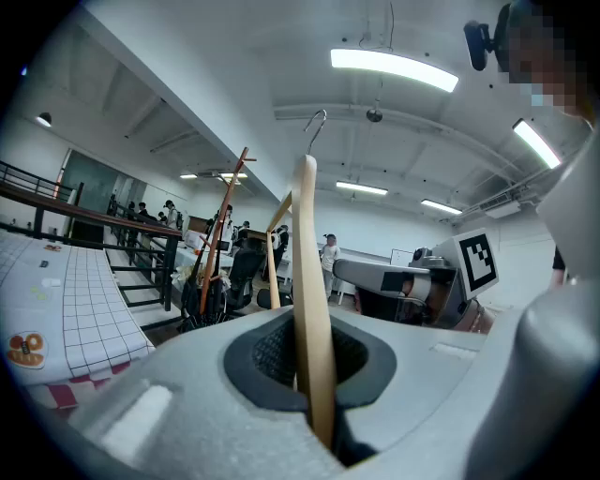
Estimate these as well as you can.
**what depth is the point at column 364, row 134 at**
212.3 centimeters from the camera.

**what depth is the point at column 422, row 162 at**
217.5 centimeters from the camera.

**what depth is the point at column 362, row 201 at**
419.0 centimeters from the camera.

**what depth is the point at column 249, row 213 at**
501.1 centimeters from the camera.

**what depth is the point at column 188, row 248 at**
170.0 centimeters from the camera.

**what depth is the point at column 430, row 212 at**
358.1 centimeters from the camera.

